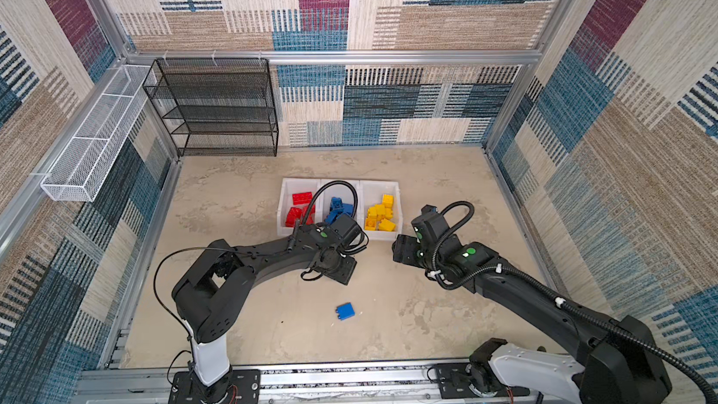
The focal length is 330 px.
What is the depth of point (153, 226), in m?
1.083
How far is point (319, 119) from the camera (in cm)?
117.3
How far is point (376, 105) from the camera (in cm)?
113.5
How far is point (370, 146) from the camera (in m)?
1.257
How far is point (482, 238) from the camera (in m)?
0.991
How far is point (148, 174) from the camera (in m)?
1.093
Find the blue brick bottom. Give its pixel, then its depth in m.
(344, 311), 0.852 m
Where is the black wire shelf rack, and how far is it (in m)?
(210, 107), 1.118 m
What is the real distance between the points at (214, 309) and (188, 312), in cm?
4.2
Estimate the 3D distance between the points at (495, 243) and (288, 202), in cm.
64.6
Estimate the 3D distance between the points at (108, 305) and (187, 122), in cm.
60.8
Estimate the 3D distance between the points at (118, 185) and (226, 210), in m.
0.309
